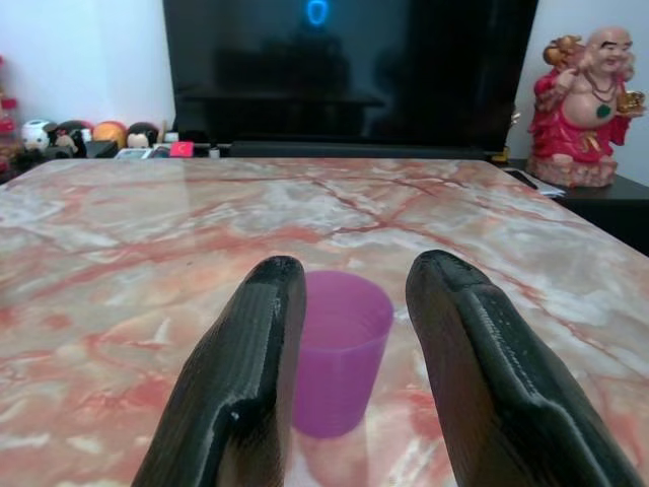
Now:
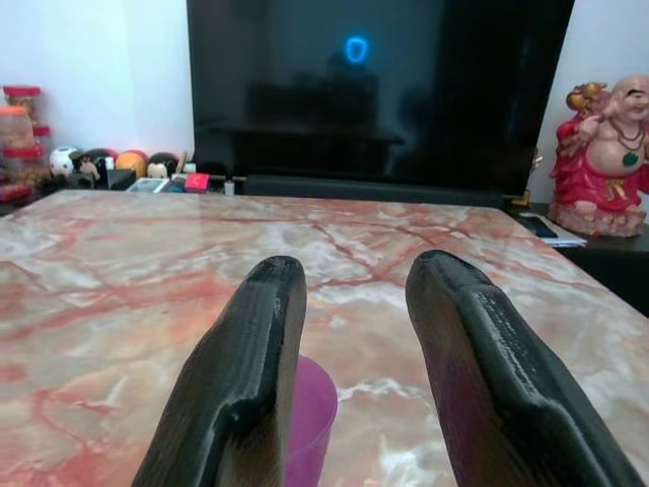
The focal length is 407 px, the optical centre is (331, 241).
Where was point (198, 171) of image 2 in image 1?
[181, 140]
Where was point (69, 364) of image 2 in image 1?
[110, 312]
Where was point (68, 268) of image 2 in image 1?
[81, 230]
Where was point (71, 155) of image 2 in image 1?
[45, 128]
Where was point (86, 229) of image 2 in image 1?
[88, 195]
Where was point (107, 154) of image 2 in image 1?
[83, 126]
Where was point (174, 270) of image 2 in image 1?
[188, 227]
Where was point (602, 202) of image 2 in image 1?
[578, 154]
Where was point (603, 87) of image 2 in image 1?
[578, 40]
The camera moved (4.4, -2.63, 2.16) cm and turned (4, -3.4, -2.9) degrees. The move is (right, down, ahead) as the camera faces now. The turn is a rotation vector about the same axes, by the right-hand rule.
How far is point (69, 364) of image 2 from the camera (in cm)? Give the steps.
Match in image 1: (110, 312)
Lens distortion: small
With the camera's turn undone = (110, 312) rotated by (-4, 3.4, 2.9) degrees = (134, 329)
Shift in x = 134 - 69 = 65 px
Pixels from centre = 134 - 331 = -197 px
Depth = (focal length * move right - pixels from centre * move ahead) / shift = (407 * 4.4 - (-197) * 2.16) / 65 = (1790.8 - (-425.52)) / 65 = 2216.32 / 65 = 34.1 cm
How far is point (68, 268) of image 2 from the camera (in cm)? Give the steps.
Match in image 1: (81, 230)
Lens distortion: small
With the camera's turn undone = (81, 230) rotated by (-4, 3.4, 2.9) degrees = (113, 247)
Shift in x = 113 - 68 = 45 px
Pixels from centre = 113 - 331 = -218 px
Depth = (focal length * move right - pixels from centre * move ahead) / shift = (407 * 4.4 - (-218) * 2.16) / 45 = (1790.8 - (-470.88)) / 45 = 2261.68 / 45 = 50.3 cm
